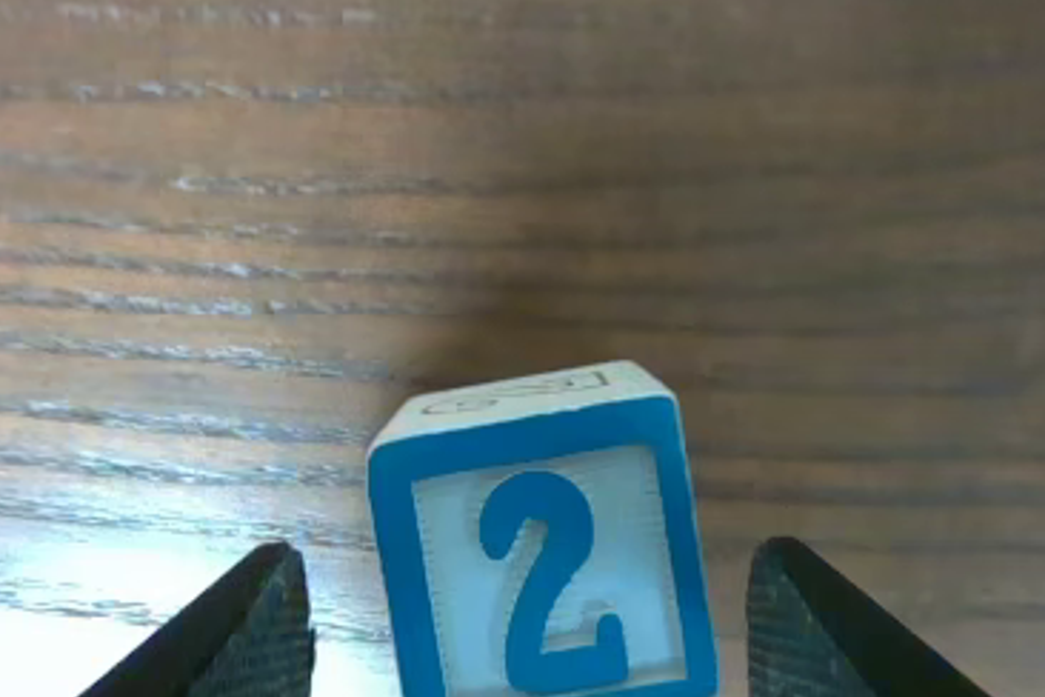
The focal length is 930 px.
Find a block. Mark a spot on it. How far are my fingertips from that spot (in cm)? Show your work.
Where the fingertips would meet: pixel (514, 616), depth ≈ 9.5 cm
Block: pixel (529, 469), depth ≈ 8.4 cm
Forward = object depth - fingertip depth = 8.4 - 9.5 = -1.1 cm
Right of the fingertips ≈ 0.1 cm
Down from the fingertips ≈ -1.7 cm
Total distance = √(forward² + right² + down²) = √((-1.1)² + 0.1² + (-1.7)²) = 2.0 cm
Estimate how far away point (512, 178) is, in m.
0.116
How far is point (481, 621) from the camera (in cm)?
8.4
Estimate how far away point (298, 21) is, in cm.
11.6
